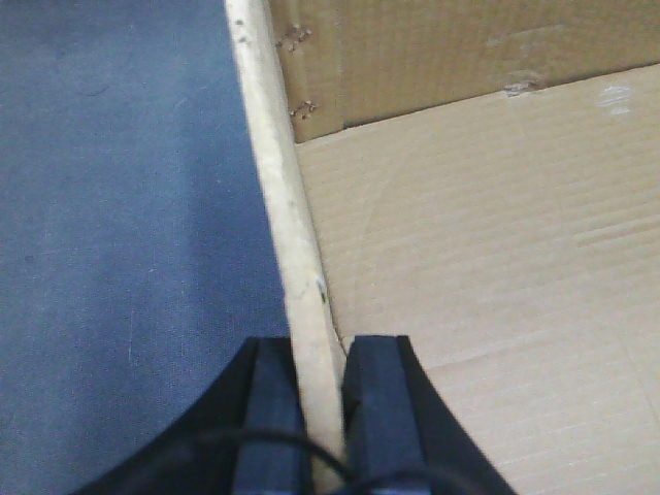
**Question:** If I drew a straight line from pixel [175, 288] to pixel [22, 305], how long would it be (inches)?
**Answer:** 5.8 in

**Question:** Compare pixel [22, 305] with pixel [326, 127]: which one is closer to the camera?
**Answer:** Pixel [326, 127]

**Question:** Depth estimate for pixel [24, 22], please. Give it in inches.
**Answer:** 29.7 in

